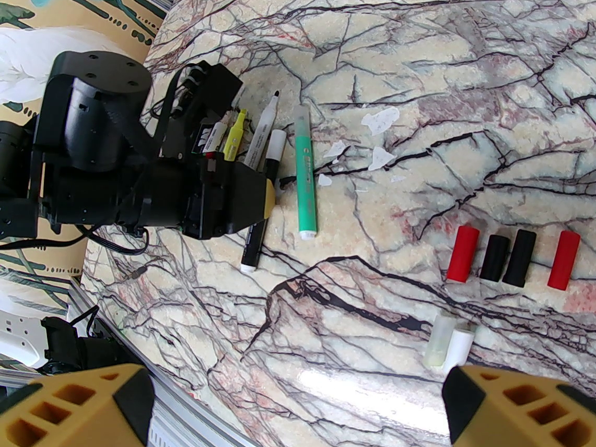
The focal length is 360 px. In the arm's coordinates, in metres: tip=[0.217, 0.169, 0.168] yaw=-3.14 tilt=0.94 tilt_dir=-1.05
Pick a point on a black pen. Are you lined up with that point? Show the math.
Black pen: at (277, 140)
Where the gripper would land, going straight down: (439, 320)
Gap right in the image ~ -0.146 m
Gap up in the image ~ 0.173 m
Image right, in the arm's axes = (cos(yaw), sin(yaw)) = (cos(-3.14), sin(-3.14)) = (-1.000, -0.002)
Image up, in the arm's axes = (-sin(yaw), cos(yaw)) = (0.002, -1.000)
Move = gap right * image right + gap up * image up = -0.146 * (-1.000, -0.002) + 0.173 * (0.002, -1.000) = (0.146, -0.173) m
Goal = tip + move = (0.217, 0.169) + (0.146, -0.173) = (0.363, -0.004) m
Length of the move = sqrt(0.146**2 + (-0.173)**2) = 0.226 m
Lined up (within 0.02 m)? 0.226 >= 0.02, so no
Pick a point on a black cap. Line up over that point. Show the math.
Black cap: at (498, 244)
Where the gripper would land, going straight down: (439, 320)
Gap right in the image ~ 0.045 m
Gap up in the image ~ 0.048 m
Image right, in the arm's axes = (cos(yaw), sin(yaw)) = (cos(-3.14), sin(-3.14)) = (-1.000, -0.002)
Image up, in the arm's axes = (-sin(yaw), cos(yaw)) = (0.002, -1.000)
Move = gap right * image right + gap up * image up = 0.045 * (-1.000, -0.002) + 0.048 * (0.002, -1.000) = (-0.045, -0.048) m
Goal = tip + move = (0.217, 0.169) + (-0.045, -0.048) = (0.172, 0.121) m
Length of the move = sqrt((-0.045)**2 + (-0.048)**2) = 0.066 m
Already lined up (within 0.02 m)? 0.066 >= 0.02, so no
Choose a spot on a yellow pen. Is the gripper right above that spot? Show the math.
Yellow pen: at (235, 134)
Where the gripper would land, going straight down: (439, 320)
Gap right in the image ~ -0.209 m
Gap up in the image ~ 0.199 m
Image right, in the arm's axes = (cos(yaw), sin(yaw)) = (cos(-3.14), sin(-3.14)) = (-1.000, -0.002)
Image up, in the arm's axes = (-sin(yaw), cos(yaw)) = (0.002, -1.000)
Move = gap right * image right + gap up * image up = -0.209 * (-1.000, -0.002) + 0.199 * (0.002, -1.000) = (0.209, -0.199) m
Goal = tip + move = (0.217, 0.169) + (0.209, -0.199) = (0.426, -0.030) m
Length of the move = sqrt(0.209**2 + (-0.199)**2) = 0.289 m
Lined up (within 0.02 m)? 0.289 >= 0.02, so no
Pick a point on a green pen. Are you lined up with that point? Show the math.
Green pen: at (303, 125)
Where the gripper would land, going straight down: (439, 320)
Gap right in the image ~ -0.117 m
Gap up in the image ~ 0.182 m
Image right, in the arm's axes = (cos(yaw), sin(yaw)) = (cos(-3.14), sin(-3.14)) = (-1.000, -0.002)
Image up, in the arm's axes = (-sin(yaw), cos(yaw)) = (0.002, -1.000)
Move = gap right * image right + gap up * image up = -0.117 * (-1.000, -0.002) + 0.182 * (0.002, -1.000) = (0.117, -0.182) m
Goal = tip + move = (0.217, 0.169) + (0.117, -0.182) = (0.334, -0.013) m
Length of the move = sqrt(0.117**2 + (-0.182)**2) = 0.216 m
Lined up (within 0.02 m)? 0.216 >= 0.02, so no
